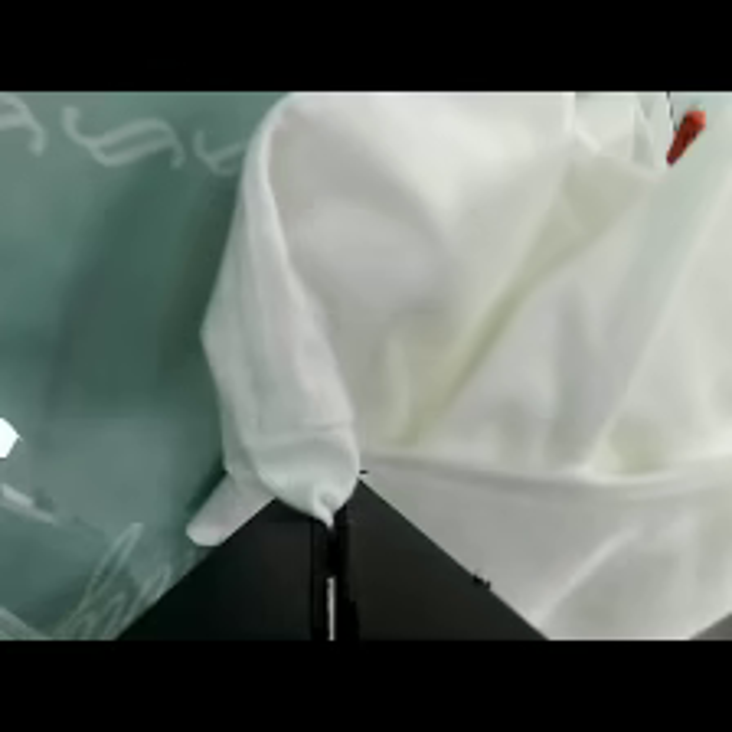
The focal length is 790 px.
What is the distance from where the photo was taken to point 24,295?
0.453 feet

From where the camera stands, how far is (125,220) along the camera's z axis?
15.1 centimetres

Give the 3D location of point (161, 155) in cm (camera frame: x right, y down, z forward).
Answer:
(-3.5, -4.3, 15.2)

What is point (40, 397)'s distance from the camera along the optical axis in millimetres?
151

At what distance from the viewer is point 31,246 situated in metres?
0.14

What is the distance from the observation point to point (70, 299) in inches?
5.78

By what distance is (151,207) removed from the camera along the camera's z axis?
0.15 meters

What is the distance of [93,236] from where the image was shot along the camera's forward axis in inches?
5.72

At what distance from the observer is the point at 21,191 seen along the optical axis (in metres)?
0.13

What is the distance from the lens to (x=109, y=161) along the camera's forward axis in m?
0.14

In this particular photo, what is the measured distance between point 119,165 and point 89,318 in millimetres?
30

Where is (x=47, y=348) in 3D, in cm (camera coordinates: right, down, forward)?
(-5.5, -0.6, 14.7)

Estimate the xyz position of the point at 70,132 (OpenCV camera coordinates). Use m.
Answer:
(-0.046, -0.042, 0.132)
